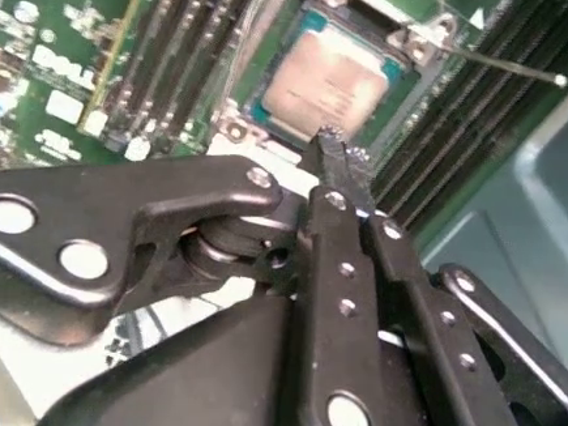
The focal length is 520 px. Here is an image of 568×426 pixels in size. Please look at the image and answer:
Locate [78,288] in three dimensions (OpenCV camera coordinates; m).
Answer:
(-0.026, 0.009, 0.065)

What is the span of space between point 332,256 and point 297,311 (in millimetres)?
16

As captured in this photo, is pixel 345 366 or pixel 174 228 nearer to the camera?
pixel 345 366

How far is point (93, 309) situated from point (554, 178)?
20.3 centimetres

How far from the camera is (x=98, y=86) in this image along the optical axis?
0.624 feet

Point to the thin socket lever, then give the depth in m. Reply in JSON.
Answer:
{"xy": [503, 64], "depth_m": 0.166}

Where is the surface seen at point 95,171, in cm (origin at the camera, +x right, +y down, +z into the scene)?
(-3.1, -0.7, 8.7)

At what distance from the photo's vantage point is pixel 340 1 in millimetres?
199

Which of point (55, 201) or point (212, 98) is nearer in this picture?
point (55, 201)

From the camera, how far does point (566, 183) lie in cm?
20.6

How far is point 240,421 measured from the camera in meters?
0.063

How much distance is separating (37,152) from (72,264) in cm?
20.3

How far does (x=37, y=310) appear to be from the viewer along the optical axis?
6.5cm

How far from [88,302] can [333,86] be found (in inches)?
6.60

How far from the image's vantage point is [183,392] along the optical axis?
0.204 ft

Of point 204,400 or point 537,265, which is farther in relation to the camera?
point 537,265

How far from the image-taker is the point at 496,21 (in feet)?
0.669

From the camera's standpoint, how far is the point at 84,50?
218 millimetres
